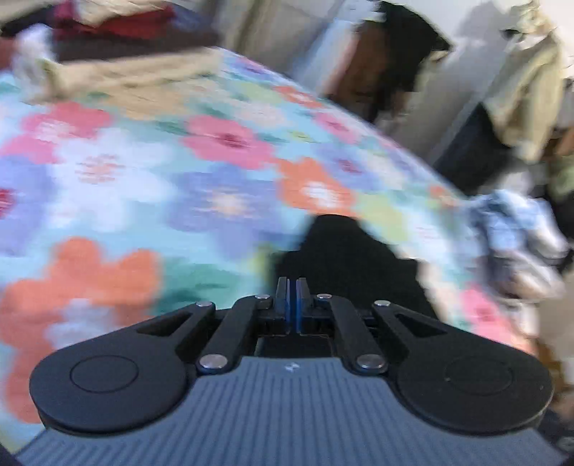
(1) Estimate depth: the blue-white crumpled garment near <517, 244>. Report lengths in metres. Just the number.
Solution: 0.399
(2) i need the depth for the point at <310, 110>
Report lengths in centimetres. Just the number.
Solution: 70.4
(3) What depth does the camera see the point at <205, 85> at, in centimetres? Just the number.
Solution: 52.9
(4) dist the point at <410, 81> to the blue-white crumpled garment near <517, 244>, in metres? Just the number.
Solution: 0.877
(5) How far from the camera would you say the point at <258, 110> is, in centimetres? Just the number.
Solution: 54.5
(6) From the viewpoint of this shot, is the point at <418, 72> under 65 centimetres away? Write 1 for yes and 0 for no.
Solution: 0
